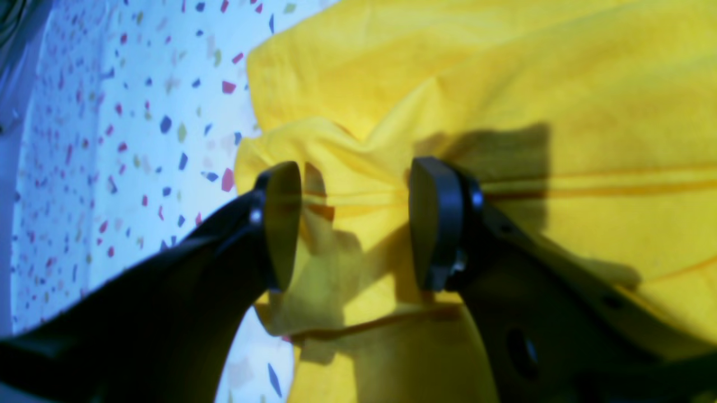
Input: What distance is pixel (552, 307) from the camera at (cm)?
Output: The camera is 6.1 cm from pixel (552, 307).
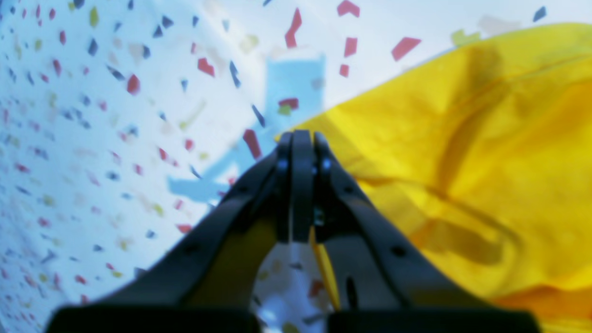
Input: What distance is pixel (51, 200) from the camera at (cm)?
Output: The camera is 23.4 cm from pixel (51, 200).
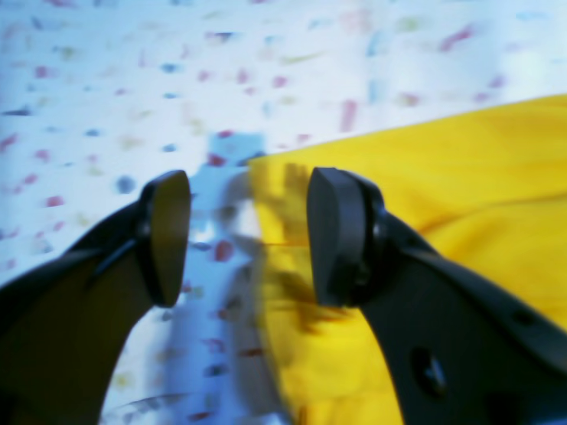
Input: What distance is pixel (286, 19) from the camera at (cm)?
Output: The camera is 20.6 cm from pixel (286, 19).
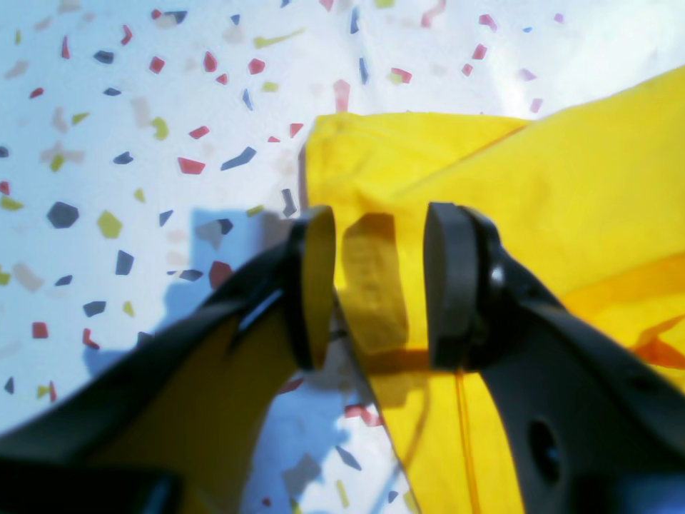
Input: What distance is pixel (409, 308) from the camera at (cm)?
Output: The camera is 18.4 cm from pixel (409, 308).
